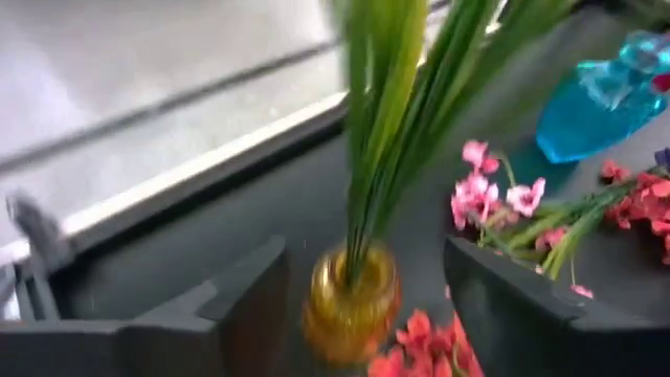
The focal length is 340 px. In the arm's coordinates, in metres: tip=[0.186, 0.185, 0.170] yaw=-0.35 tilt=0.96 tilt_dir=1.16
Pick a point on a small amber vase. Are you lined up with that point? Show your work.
Small amber vase: pixel (351, 304)
Going straight down, the gripper lands at: (344, 322)
Gap right in the picture ≈ 0.004 m
Gap up in the picture ≈ 0.008 m
Picture right, in the arm's axes = (cos(yaw), sin(yaw)) = (cos(-0.35), sin(-0.35)) = (0.939, -0.343)
Picture up, in the arm's axes = (-sin(yaw), cos(yaw)) = (0.343, 0.939)
Move = gap right × picture right + gap up × picture up = 0.004 × (0.939, -0.343) + 0.008 × (0.343, 0.939) = (0.007, 0.006) m
Goal = tip + move = (0.186, 0.185) + (0.007, 0.006) = (0.193, 0.191) m
Distance to move = √(0.007² + 0.006²) = 0.009 m
Lined up (within 0.02 m)? 0.009 < 0.02, so yes
